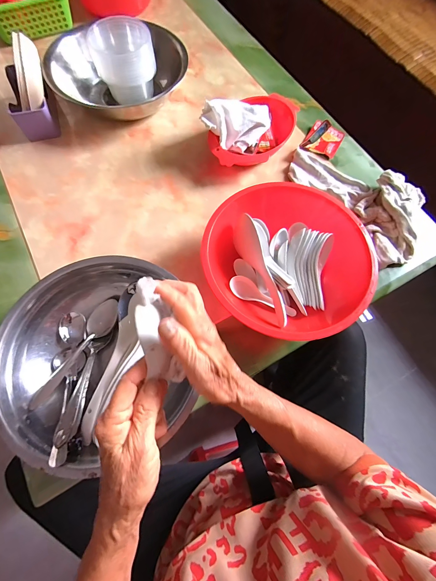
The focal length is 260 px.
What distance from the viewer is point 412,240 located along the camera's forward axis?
462mm

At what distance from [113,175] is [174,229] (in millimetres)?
170

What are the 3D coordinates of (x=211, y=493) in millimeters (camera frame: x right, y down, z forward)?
(-10, 295, 383)

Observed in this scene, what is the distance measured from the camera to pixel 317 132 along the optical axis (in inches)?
21.11

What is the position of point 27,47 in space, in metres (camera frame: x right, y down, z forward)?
(-0.338, -0.431, 0.467)

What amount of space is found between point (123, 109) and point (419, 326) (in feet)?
4.032

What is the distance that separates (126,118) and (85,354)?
1.555ft

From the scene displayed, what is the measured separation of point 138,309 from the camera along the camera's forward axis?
0.790ft

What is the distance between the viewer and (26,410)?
33.5cm

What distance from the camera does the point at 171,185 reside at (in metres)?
0.510

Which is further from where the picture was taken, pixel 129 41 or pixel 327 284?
pixel 129 41

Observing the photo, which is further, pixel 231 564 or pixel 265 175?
pixel 265 175

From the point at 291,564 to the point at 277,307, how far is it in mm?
266

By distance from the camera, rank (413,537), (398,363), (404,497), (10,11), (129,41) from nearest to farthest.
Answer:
1. (413,537)
2. (404,497)
3. (129,41)
4. (10,11)
5. (398,363)

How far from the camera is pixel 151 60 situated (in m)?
0.523

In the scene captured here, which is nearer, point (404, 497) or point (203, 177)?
point (404, 497)

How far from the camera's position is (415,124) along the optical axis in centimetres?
85.7

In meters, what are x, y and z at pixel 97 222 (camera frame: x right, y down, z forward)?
(-0.217, -0.122, 0.473)

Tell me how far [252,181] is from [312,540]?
0.527 m

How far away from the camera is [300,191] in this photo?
1.430 ft

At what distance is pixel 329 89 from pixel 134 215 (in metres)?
1.043

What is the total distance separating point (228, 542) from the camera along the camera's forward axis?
0.922ft

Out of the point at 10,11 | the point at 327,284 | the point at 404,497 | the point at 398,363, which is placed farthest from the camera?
the point at 398,363
